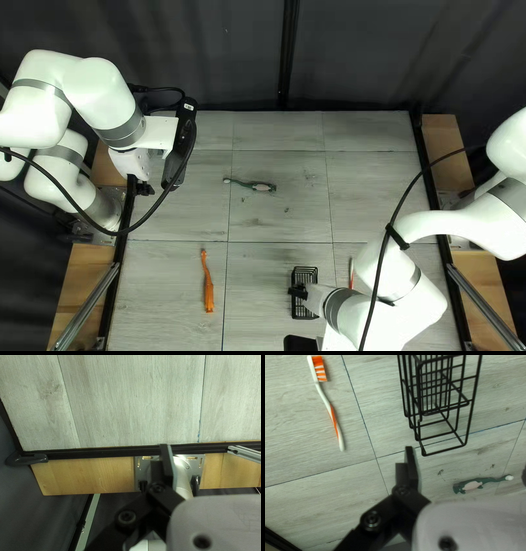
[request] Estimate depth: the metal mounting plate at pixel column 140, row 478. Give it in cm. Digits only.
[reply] 56
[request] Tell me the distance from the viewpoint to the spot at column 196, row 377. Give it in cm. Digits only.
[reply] 42
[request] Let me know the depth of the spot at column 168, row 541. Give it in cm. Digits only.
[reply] 7
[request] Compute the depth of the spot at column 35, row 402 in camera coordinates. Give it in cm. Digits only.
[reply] 48
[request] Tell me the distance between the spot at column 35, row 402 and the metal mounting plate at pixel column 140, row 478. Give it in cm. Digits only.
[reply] 33
